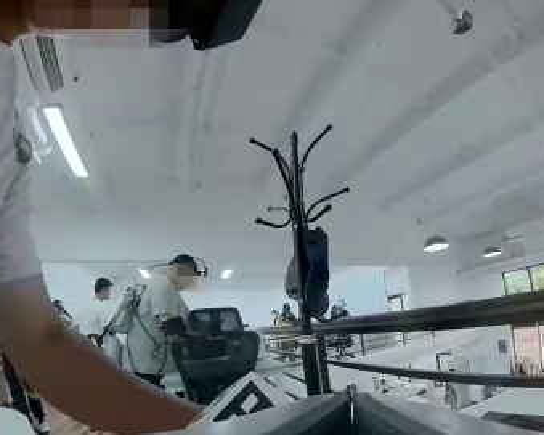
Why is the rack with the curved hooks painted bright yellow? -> It isn't yellow; it's black.
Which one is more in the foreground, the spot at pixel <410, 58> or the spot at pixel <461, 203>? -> Checking the spot at pixel <410, 58> against the spot at pixel <461, 203>, the one with less depth is the spot at pixel <410, 58>.
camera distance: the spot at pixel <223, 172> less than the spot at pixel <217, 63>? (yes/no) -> no
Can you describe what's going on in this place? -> This is a bright indoor space with a white ceiling, hanging lamps and long strip lights. People in pale tops are standing on the left, one of them with a backpack and headgear, and someone's bare arm reaches across the foreground. A dark stand with curved hooks rises in the middle, next to black railings and an office-style chair.
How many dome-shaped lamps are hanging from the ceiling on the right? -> Two.
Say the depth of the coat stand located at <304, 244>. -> Along the camera's viewing axis, the coat stand located at <304, 244> is 0.89 metres out.
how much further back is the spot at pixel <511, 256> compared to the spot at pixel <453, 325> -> With the spot at pixel <453, 325> set to zero depth, the spot at pixel <511, 256> sits at 4.34 metres.
